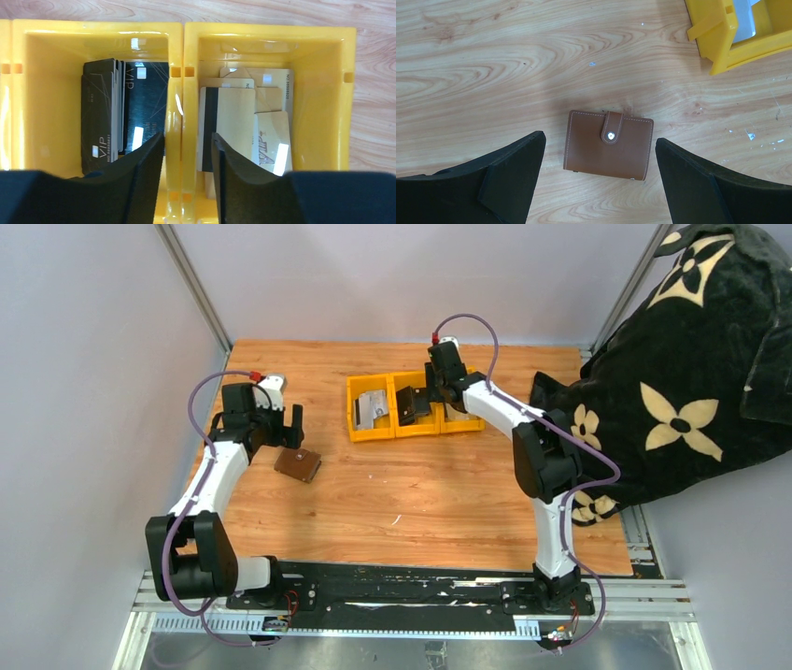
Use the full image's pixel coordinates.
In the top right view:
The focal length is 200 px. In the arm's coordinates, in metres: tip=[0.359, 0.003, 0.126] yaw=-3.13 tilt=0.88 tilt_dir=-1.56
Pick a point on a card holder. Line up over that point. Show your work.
Card holder: at (592, 149)
Where the gripper would land: (596, 129)
Gap right in the picture ≈ -0.005 m
Gap up in the picture ≈ -0.025 m
Picture right, in the arm's axes = (cos(yaw), sin(yaw)) = (cos(-3.13), sin(-3.13)) = (-1.000, -0.012)
Picture up, in the arm's axes = (-sin(yaw), cos(yaw)) = (0.012, -1.000)
Move = gap right · picture right + gap up · picture up = -0.005 · (-1.000, -0.012) + (-0.025) · (0.012, -1.000) = (0.005, 0.025) m
Goal = tip + move = (0.359, 0.003) + (0.005, 0.025) = (0.364, 0.028) m
Length of the move = √(0.005² + 0.025²) = 0.025 m
Lined up already (within 0.02 m)? 0.025 ≥ 0.02, so no
